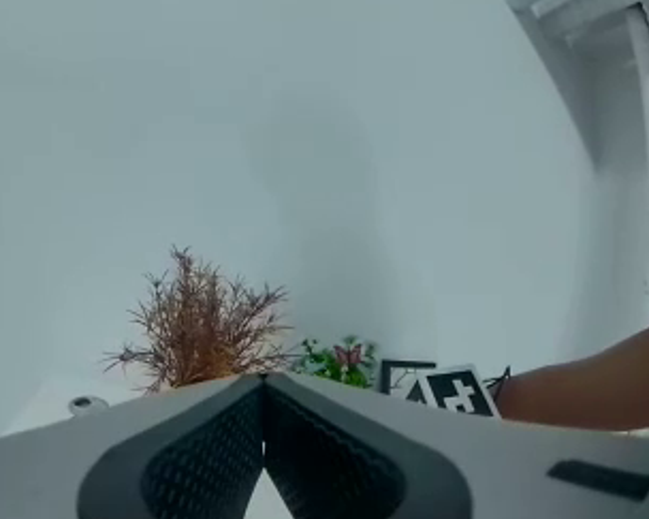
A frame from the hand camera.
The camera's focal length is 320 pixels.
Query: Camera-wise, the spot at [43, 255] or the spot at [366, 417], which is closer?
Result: the spot at [366, 417]
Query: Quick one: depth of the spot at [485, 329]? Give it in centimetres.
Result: around 84.8 cm
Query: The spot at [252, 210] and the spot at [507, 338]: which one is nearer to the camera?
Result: the spot at [252, 210]
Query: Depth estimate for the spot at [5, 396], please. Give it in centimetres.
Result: around 41.9 cm
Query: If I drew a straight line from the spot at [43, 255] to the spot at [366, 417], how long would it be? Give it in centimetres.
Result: around 61.2 cm
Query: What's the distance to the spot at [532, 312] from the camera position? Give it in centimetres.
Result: around 93.5 cm
